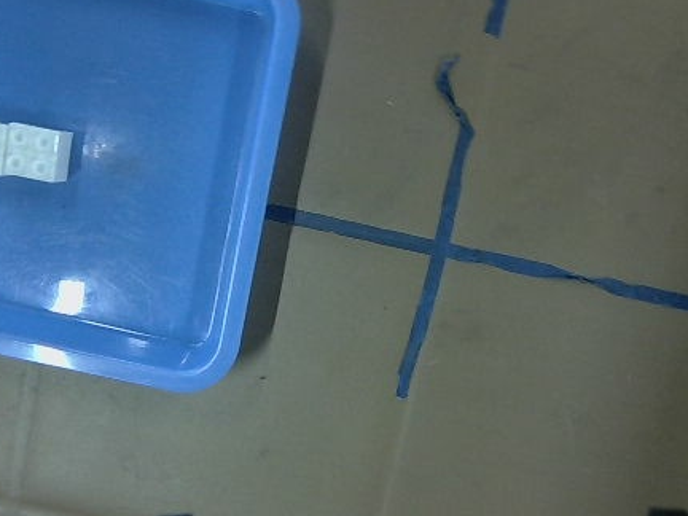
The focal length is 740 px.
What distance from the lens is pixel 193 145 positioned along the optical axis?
0.476 meters

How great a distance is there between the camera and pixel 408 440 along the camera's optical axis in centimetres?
49.2

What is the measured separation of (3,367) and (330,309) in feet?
0.746

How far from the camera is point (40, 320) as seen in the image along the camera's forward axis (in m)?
0.494

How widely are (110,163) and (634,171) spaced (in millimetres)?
332

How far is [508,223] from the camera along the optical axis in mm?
466

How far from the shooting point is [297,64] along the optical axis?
0.464 meters

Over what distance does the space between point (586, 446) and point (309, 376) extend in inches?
7.40

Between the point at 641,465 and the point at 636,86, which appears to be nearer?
the point at 636,86

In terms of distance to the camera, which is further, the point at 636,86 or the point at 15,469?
the point at 15,469

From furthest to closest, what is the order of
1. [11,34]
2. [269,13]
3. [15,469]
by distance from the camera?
1. [15,469]
2. [11,34]
3. [269,13]

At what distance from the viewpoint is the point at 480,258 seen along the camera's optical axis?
1.545 feet

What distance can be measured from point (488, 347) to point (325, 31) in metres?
0.226

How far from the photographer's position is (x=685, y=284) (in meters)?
0.463

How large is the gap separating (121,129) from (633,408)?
0.376m

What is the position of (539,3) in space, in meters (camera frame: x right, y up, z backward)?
(0.118, 0.154, -0.447)

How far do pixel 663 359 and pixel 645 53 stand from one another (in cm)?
19.2

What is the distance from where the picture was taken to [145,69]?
47.1 cm

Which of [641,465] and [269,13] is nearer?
[269,13]

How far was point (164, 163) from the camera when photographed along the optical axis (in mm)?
479

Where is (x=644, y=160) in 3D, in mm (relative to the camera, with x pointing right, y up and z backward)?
(186, 61, -454)

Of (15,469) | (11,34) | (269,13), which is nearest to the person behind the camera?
(269,13)

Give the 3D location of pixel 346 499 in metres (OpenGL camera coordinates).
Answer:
(0.002, -0.164, -0.502)
